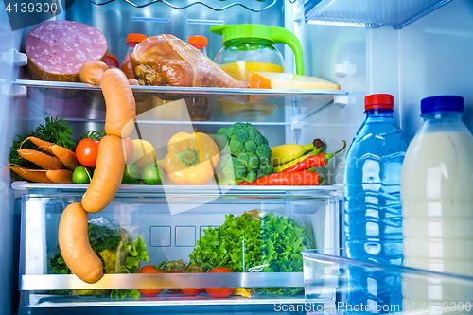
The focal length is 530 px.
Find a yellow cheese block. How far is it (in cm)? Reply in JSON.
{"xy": [297, 81], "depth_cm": 93.8}
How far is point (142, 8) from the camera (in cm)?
116.6
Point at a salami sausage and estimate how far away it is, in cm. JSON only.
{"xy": [62, 49], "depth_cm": 92.9}
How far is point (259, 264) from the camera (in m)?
0.874
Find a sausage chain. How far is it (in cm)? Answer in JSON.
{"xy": [101, 173], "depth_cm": 78.6}
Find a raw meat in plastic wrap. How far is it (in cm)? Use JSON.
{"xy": [178, 65], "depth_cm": 89.5}
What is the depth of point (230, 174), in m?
0.896
